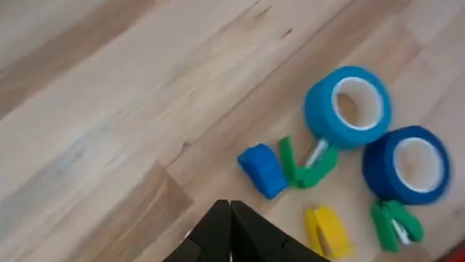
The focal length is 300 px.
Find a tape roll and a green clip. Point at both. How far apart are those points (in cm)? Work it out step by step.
Tape roll: pixel (405, 162), depth ≈ 22.8 cm
Green clip: pixel (388, 211), depth ≈ 22.8 cm
Difference in the image plane ≈ 4.0 cm
Depth difference = 22.8 - 22.8 = 0.0 cm
Distance = sqrt(difference in the image plane^2 + depth difference^2) = sqrt(4.0^2 + 0.0^2) = 4.0 cm
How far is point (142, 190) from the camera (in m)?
0.209
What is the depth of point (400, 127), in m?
0.259
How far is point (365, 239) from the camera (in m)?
0.236
